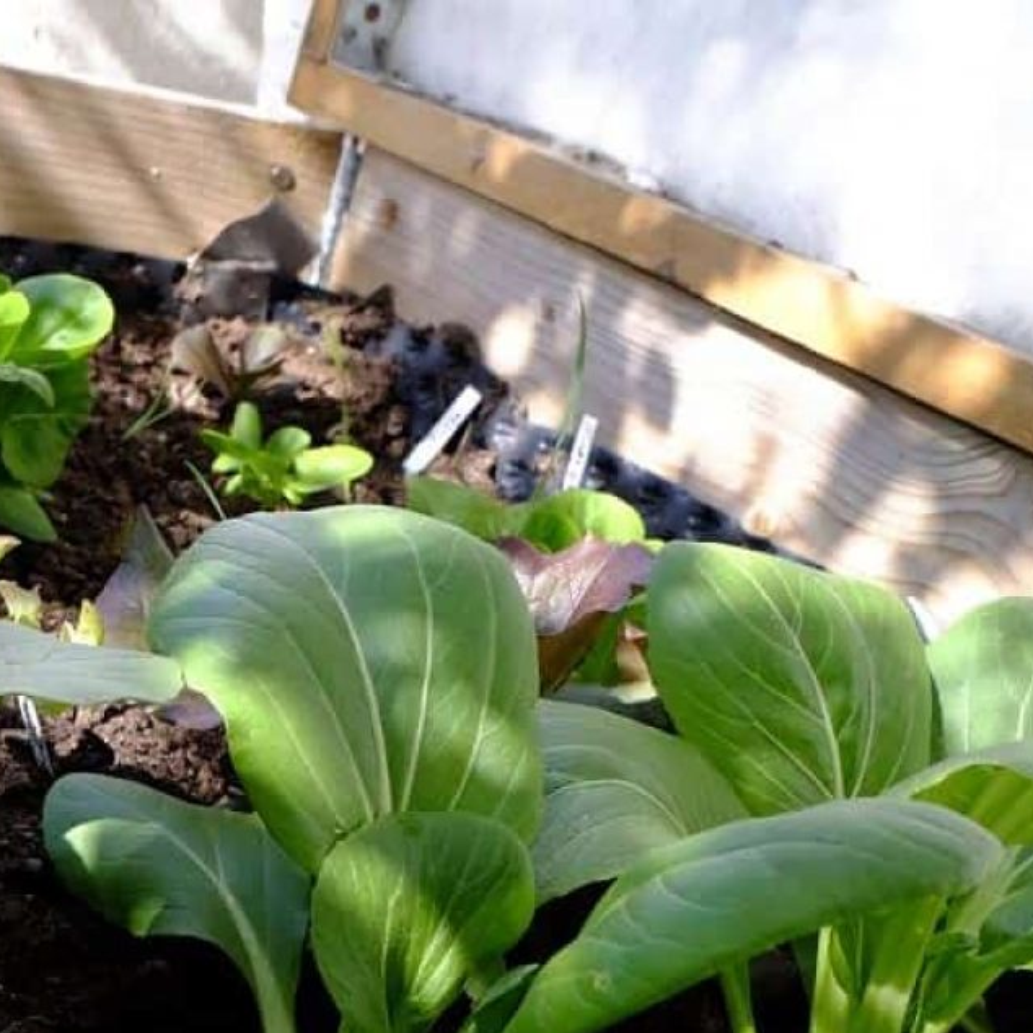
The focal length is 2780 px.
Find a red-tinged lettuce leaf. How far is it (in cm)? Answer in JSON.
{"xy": [572, 597], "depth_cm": 94.5}
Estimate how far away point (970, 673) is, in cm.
89.2
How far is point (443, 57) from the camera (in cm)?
144.1
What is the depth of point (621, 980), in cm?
69.5
